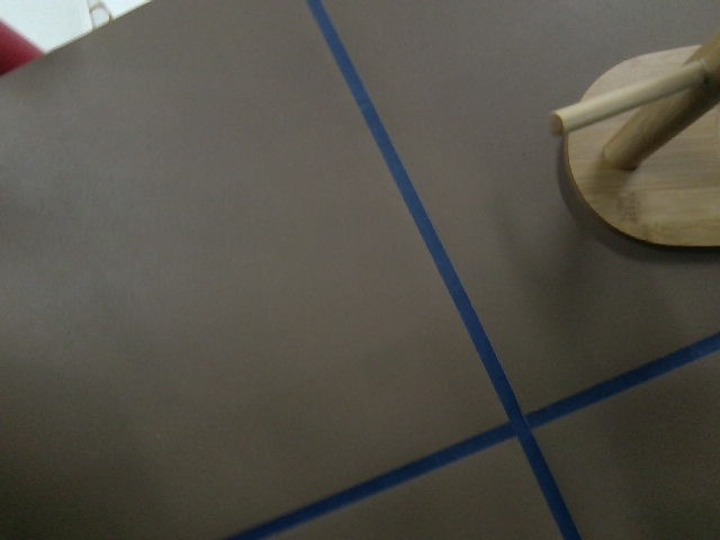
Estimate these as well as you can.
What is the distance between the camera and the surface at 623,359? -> 331 mm.
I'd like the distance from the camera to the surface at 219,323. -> 363 mm.
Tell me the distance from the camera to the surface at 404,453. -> 340 mm.
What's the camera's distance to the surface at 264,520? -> 345 mm.
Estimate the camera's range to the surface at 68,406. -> 369 mm.
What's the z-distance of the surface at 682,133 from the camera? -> 334 mm.
